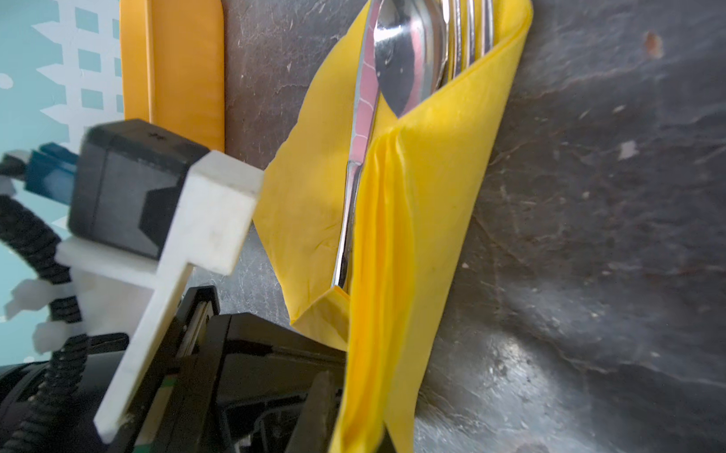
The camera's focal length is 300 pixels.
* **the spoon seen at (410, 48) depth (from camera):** 5 in
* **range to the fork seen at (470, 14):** 4 in
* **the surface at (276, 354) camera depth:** 5 in
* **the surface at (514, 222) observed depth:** 4 in
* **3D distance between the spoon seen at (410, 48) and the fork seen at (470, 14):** 1 in
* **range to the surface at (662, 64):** 3 in
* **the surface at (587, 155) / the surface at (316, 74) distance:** 5 in
